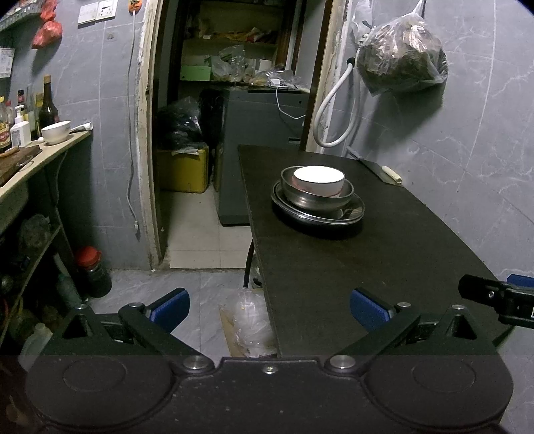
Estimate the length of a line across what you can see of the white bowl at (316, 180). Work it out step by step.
Real span ≈ 8.3 cm
Opposite edges: (293, 175), (343, 184)
Apparent span = √((343 − 293)² + (184 − 175)²) = 51 px
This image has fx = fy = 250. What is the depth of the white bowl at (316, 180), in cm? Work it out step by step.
Distance = focal length × real span / apparent span = 250 × 8.3 / 51 = 40.7 cm
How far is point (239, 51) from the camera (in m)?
1.701
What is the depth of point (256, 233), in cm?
36.7
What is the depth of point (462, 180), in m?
0.462
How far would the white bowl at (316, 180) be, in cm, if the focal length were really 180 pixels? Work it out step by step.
Distance = focal length × real span / apparent span = 180 × 8.3 / 51 = 29.3 cm
